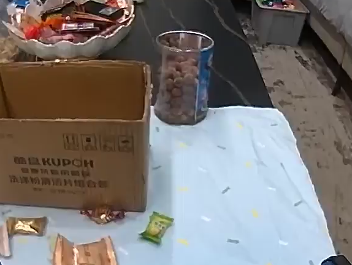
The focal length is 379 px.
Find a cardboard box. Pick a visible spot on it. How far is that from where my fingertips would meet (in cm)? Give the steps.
Where the fingertips would meet: at (164, 248), depth ≈ 12.9 cm
Cardboard box: at (56, 146), depth ≈ 43.3 cm
Forward = object depth - fingertip depth = 43.3 - 12.9 = 30.4 cm
Right of the fingertips ≈ -12.4 cm
Down from the fingertips ≈ -3.4 cm
Straight-line distance = √(forward² + right² + down²) = √(30.4² + (-12.4)² + (-3.4)²) = 33.0 cm
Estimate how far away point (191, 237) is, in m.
0.477
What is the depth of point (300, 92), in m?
1.530
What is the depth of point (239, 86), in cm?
77.8
